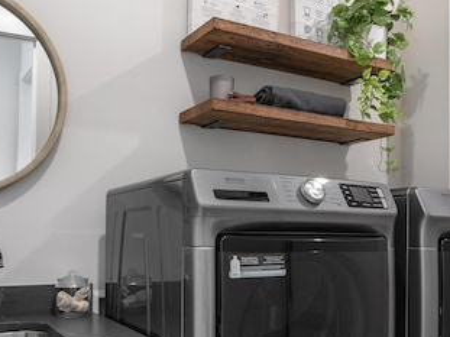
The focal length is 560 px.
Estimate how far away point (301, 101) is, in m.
2.14
